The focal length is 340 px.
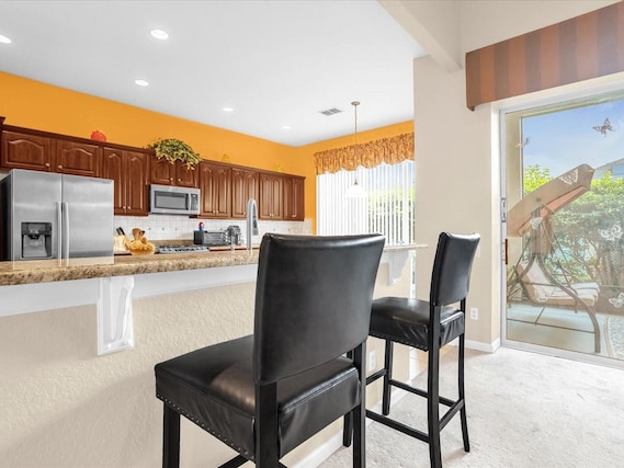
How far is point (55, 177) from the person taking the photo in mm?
3428

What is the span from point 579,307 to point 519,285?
0.48 meters

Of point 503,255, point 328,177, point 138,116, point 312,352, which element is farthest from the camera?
point 328,177

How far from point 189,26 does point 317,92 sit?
1.66 meters

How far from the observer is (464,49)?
3032mm

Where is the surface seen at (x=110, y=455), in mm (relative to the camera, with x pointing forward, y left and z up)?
(1016, 592, -651)

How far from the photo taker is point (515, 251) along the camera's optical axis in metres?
3.14

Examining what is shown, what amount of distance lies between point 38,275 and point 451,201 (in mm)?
3122

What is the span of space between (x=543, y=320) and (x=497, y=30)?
2.58 meters

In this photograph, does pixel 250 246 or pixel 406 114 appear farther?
pixel 406 114

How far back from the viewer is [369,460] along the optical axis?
1627 mm

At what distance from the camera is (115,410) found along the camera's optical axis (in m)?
1.03

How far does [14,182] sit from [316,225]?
432 cm

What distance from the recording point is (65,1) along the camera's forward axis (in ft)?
8.09

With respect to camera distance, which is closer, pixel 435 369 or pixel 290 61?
pixel 435 369

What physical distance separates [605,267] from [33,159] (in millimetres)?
5427

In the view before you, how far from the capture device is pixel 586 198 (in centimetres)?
281

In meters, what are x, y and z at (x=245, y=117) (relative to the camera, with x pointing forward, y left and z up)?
(4.98, 0.97, 1.69)

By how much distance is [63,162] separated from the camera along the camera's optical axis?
3756 mm

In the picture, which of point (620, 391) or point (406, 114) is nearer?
point (620, 391)

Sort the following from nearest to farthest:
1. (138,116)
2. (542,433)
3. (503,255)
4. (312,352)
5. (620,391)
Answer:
(312,352) → (542,433) → (620,391) → (503,255) → (138,116)

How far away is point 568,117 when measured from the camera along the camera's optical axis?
290 cm

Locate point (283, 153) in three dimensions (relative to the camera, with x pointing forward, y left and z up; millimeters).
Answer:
(6552, 541, 1541)
